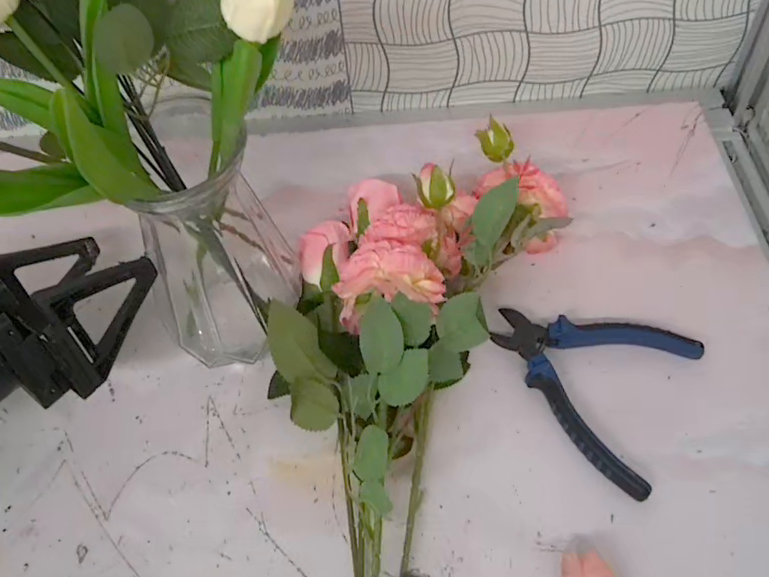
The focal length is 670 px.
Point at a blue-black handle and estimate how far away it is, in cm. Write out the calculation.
Position in the image: (570, 334)
Edges: (547, 330), (703, 344)
Size in the image = sqrt((703 - 547)^2 + (344 - 330)^2) = 157 px
Real size ≈ 11.2 cm
Distance from the camera = focal length * real size / size in the image = 670 * 11.2 / 157 = 47.8 cm
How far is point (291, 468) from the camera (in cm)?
47.0
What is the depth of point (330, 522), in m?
0.448
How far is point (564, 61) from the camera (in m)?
0.658
